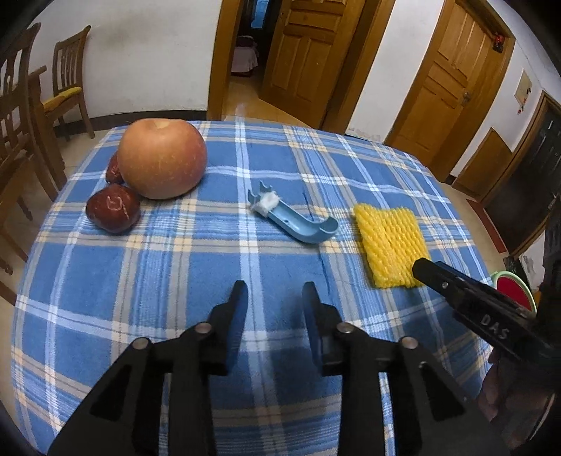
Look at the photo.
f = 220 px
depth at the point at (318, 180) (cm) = 21.9
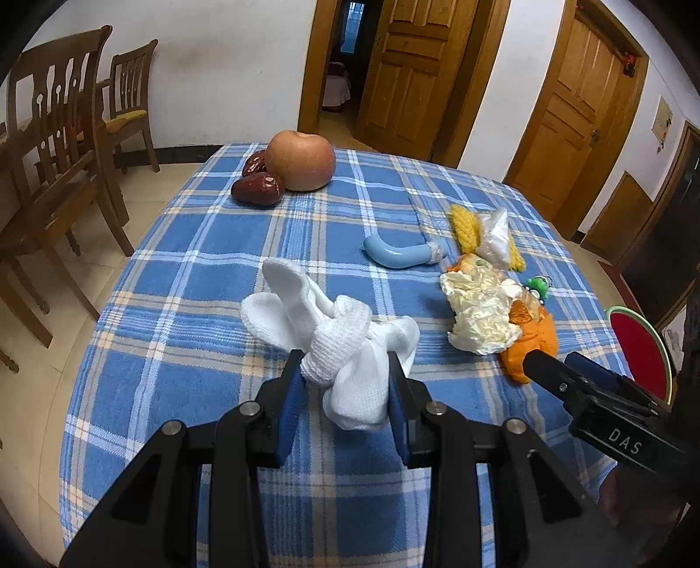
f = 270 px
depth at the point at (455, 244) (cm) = 25.7
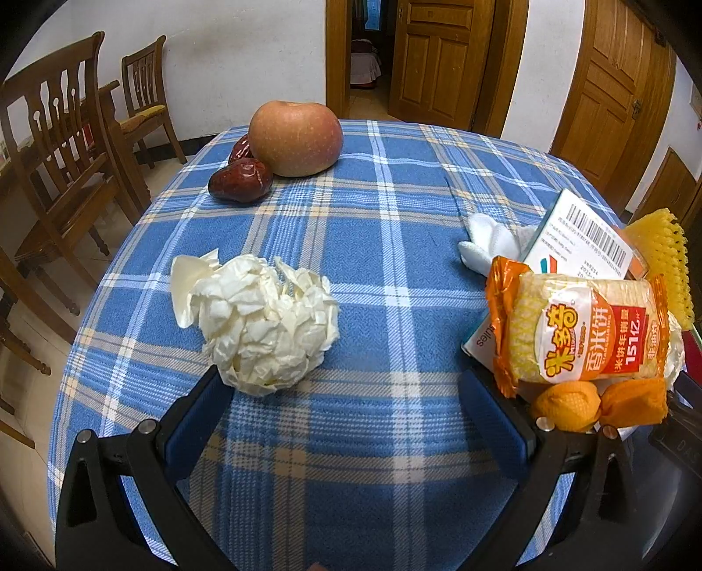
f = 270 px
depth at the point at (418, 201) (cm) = 19.0
